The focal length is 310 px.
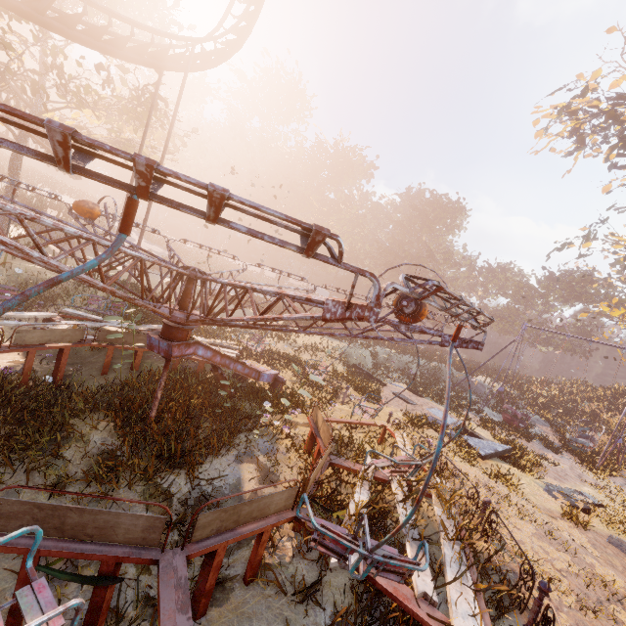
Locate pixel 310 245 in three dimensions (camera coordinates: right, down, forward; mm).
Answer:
(-12, -341, 1591)

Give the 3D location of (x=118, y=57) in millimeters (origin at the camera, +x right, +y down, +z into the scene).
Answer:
(-7720, -10170, 12445)

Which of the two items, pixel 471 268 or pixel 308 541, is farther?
pixel 471 268

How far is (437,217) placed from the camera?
56.4 meters

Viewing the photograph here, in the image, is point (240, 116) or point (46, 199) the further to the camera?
point (240, 116)

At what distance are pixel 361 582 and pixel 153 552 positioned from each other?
294cm

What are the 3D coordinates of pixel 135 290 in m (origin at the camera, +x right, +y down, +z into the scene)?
(-9.08, -1.18, 16.02)

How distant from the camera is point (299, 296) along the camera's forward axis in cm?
250

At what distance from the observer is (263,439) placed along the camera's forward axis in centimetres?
749

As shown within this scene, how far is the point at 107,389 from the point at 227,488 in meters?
3.73

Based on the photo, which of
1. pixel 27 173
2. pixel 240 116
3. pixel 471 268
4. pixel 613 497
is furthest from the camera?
pixel 240 116

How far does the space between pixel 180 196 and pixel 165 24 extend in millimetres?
41635

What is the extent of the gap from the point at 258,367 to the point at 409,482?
19.2 ft

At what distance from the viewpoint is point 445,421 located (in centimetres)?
241

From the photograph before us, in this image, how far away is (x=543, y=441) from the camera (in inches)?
676

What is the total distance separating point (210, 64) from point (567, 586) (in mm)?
22144

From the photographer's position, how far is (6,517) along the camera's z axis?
2.88m

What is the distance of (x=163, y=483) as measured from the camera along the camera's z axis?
500cm

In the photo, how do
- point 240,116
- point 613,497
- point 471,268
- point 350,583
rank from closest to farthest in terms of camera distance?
point 350,583, point 613,497, point 471,268, point 240,116

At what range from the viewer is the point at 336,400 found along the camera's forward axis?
1194cm

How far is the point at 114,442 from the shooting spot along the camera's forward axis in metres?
5.66

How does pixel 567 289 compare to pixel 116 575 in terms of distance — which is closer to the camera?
pixel 116 575

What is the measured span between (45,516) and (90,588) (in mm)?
1470
